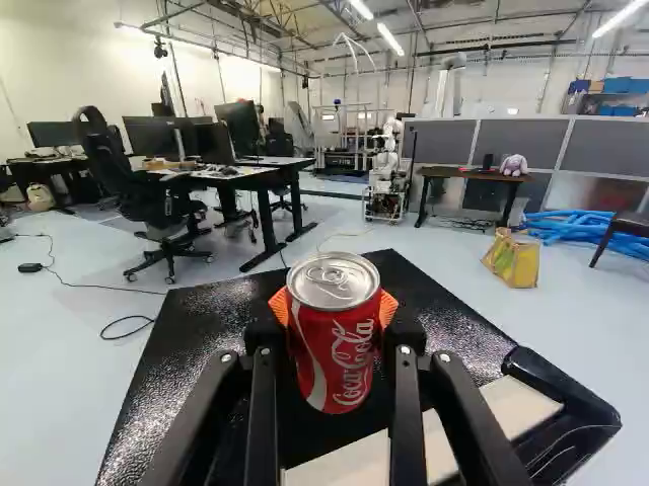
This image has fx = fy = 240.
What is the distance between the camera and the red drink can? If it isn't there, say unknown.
around 0.13 m

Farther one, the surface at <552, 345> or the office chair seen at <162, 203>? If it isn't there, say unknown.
the office chair seen at <162, 203>

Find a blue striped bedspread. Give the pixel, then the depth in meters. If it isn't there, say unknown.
unknown

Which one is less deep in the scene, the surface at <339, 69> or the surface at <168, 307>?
the surface at <168, 307>

